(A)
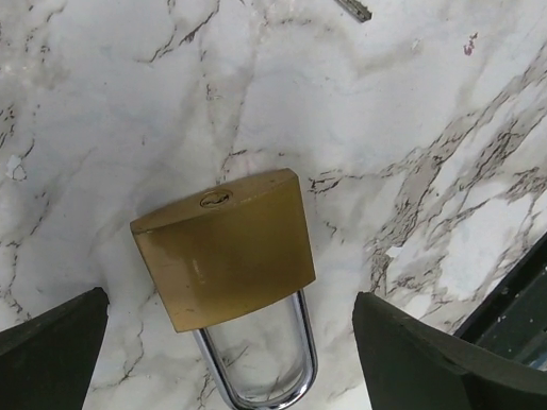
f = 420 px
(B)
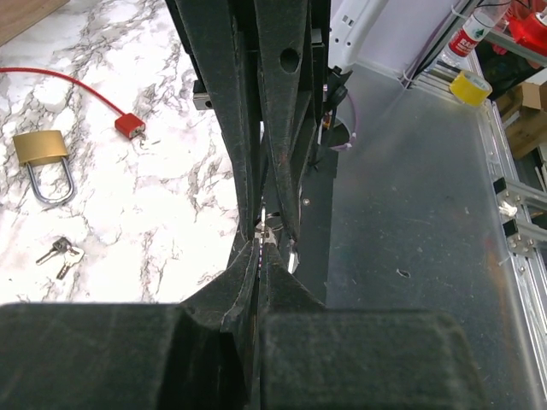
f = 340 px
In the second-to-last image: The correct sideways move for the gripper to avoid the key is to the left.
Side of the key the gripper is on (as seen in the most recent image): right
